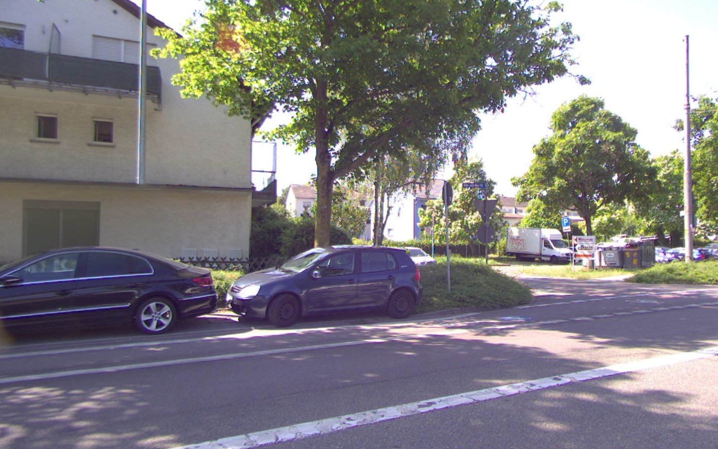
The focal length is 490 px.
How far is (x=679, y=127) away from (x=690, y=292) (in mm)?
11307

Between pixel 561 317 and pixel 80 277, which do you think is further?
pixel 561 317

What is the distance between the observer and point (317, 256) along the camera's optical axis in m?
9.83

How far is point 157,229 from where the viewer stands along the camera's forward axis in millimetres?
17737

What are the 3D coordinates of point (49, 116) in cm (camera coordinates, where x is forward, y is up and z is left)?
(1919, 386, 1152)

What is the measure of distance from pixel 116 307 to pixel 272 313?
2564 millimetres

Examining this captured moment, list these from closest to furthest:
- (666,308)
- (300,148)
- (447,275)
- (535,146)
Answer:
1. (666,308)
2. (447,275)
3. (300,148)
4. (535,146)

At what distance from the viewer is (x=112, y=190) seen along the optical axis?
1733cm

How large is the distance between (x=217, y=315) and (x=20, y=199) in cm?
1073

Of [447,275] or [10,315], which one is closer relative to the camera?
[10,315]

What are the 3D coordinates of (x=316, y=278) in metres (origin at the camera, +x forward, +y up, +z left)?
(9.68, -1.02, 0.81)

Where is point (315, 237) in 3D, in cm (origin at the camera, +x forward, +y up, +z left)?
(1312, -35, 112)

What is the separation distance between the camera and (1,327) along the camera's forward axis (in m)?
7.57

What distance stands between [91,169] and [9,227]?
3.08m

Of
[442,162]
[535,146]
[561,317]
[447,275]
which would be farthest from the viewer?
[535,146]

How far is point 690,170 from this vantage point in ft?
75.6

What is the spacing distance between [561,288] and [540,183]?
40.9 ft

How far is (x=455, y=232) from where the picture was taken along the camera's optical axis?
42.2 m

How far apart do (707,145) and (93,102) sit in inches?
999

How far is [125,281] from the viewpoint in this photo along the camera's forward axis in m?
8.38

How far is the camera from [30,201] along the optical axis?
54.5ft

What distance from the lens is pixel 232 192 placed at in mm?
18558

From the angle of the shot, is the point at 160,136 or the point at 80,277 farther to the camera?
the point at 160,136
